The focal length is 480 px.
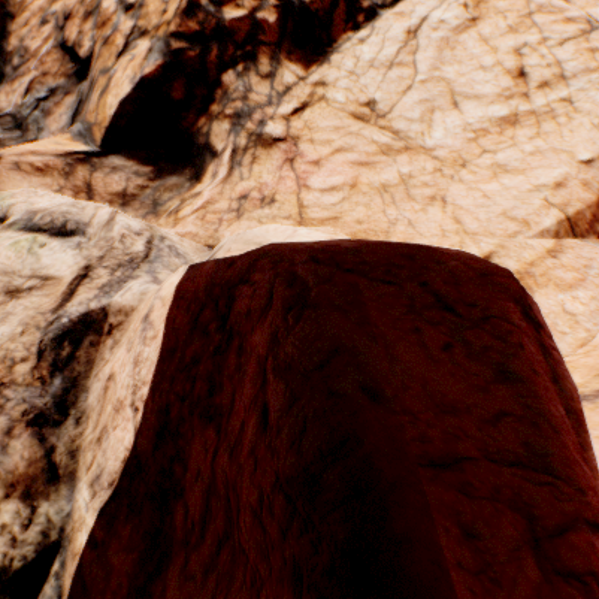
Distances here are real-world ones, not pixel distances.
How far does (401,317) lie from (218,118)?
1348 cm

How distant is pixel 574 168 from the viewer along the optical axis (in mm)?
12333

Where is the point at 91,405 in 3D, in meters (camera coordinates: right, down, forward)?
(-1.79, 0.92, 4.01)

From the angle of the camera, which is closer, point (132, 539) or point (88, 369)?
point (132, 539)

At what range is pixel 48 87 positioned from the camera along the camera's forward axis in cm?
1734

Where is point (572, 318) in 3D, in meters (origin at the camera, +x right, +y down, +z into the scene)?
(5.21, 0.40, 9.27)

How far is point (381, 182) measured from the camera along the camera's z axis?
41.4 ft

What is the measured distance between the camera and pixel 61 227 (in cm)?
530

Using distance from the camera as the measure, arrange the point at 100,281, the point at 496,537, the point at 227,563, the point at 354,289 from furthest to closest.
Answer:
the point at 100,281 > the point at 354,289 > the point at 227,563 > the point at 496,537

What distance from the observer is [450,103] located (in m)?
14.8

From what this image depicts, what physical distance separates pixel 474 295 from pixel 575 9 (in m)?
19.0

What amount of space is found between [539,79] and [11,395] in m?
16.1

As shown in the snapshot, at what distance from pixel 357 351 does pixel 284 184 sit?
452 inches

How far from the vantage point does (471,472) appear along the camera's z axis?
1506 millimetres

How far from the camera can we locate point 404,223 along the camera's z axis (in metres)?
11.6

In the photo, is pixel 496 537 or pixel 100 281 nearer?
pixel 496 537

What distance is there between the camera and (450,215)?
11589mm

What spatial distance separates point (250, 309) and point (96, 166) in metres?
12.9

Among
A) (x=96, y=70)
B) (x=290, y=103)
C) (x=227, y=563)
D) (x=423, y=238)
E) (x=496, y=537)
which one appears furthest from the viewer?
(x=96, y=70)

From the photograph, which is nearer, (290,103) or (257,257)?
(257,257)

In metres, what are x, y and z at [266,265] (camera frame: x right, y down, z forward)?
(-0.17, -0.16, 2.40)

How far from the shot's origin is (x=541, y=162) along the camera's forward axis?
12.6 metres

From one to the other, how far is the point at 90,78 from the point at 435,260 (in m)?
17.3
